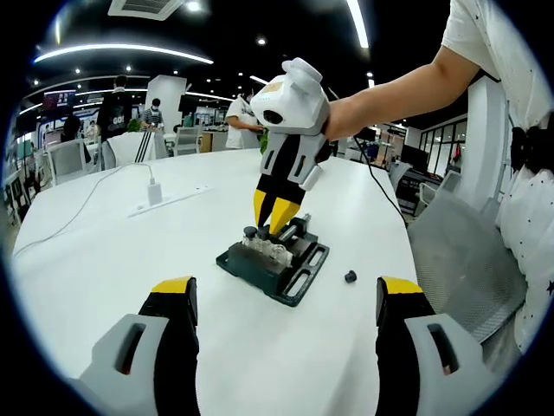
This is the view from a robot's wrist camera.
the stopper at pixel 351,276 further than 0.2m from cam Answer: Yes
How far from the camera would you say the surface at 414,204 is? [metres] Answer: About 2.49m
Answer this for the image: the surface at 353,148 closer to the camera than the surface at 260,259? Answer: No
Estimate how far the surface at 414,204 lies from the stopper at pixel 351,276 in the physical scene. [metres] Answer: About 3.06m
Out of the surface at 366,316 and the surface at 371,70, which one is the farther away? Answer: The surface at 371,70
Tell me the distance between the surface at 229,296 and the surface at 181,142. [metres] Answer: About 3.31m
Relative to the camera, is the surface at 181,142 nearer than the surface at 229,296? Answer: No
